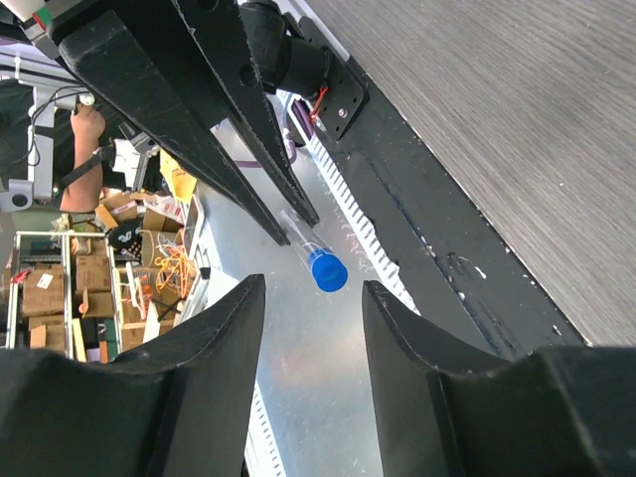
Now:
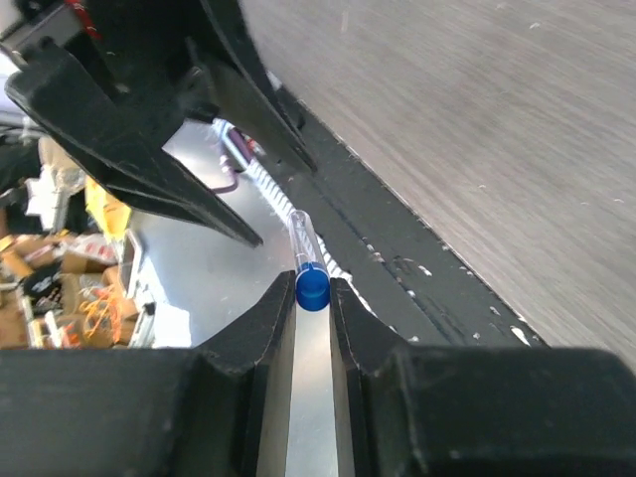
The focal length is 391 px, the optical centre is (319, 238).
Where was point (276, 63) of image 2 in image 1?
[346, 32]
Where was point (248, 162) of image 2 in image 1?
[309, 137]
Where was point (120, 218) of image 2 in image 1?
[188, 182]
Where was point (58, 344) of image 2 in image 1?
[133, 293]
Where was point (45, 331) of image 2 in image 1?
[123, 279]
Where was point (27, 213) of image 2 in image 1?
[114, 170]
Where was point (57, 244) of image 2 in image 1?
[139, 202]
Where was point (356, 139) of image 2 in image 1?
[421, 120]
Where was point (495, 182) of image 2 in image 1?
[578, 181]
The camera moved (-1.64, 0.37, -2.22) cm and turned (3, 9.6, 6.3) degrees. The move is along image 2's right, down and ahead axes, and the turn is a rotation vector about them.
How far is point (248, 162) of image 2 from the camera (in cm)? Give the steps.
Same point in image 1: (309, 137)
Lens distortion: small
With the camera's turn undone = (309, 137) rotated by (-3, -9.6, -6.3) degrees = (233, 162)
Shift in x = 233 - 248 = -15 px
Pixels from centre = 233 - 319 = -86 px
Depth = (focal length × move right - pixels from centre × move ahead) / shift = (391 × (-1.64) - (-86) × (-2.22)) / (-15) = (-641.24 - 190.92) / (-15) = -832.16 / (-15) = 55.5 cm
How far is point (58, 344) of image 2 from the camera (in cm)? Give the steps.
Same point in image 1: (133, 293)
Lens distortion: small
With the camera's turn undone = (133, 293) rotated by (-3, -9.6, -6.3) degrees = (52, 347)
Shift in x = 52 - 58 = -6 px, too small to triangulate
Depth by eye ≈ 310.3 cm
